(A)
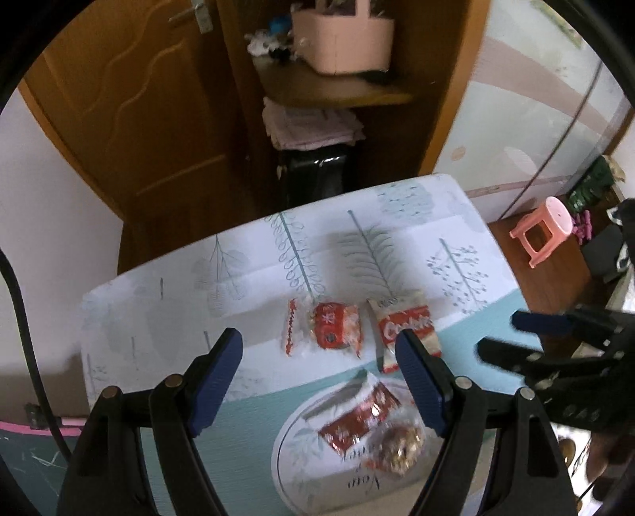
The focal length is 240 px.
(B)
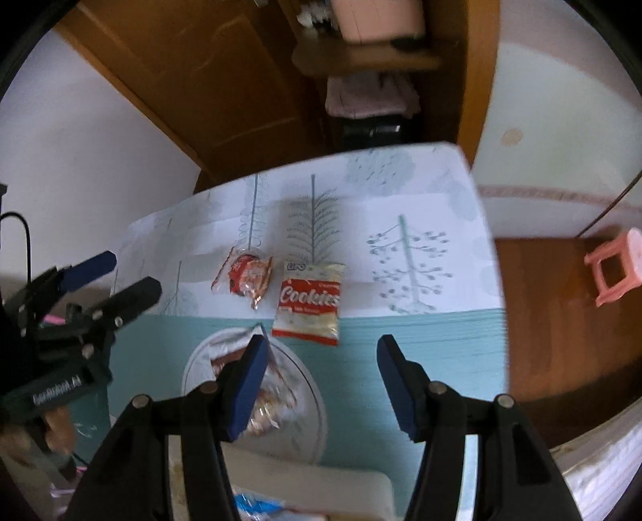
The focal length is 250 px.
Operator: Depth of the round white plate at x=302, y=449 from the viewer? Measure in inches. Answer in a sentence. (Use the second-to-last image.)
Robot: That's 8.0 inches.
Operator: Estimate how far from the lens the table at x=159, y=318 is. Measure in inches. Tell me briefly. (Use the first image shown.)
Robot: Looks like 10.3 inches.
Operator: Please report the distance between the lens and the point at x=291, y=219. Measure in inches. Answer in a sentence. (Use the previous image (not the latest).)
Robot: Its depth is about 12.2 inches.
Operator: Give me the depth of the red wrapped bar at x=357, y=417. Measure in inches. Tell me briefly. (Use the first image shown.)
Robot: Somewhere near 8.0 inches.
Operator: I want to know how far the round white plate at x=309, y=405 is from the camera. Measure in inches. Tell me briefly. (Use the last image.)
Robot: Somewhere near 8.8 inches.
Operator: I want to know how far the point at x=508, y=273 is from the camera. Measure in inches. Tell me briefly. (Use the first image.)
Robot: 10.6 inches from the camera.
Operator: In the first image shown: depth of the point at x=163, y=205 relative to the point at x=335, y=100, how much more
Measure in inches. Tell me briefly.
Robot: 29.5 inches.
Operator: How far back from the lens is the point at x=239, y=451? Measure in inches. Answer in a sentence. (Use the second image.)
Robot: It's about 8.8 inches away.
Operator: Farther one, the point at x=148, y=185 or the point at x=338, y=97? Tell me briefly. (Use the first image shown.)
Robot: The point at x=148, y=185, by depth.
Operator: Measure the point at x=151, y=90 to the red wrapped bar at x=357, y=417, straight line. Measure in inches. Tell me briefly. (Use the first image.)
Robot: approx 43.8 inches
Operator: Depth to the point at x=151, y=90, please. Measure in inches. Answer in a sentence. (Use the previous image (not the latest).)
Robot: It's 22.4 inches away.
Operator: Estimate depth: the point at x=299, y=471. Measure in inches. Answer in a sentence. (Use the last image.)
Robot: Its depth is about 7.9 inches.
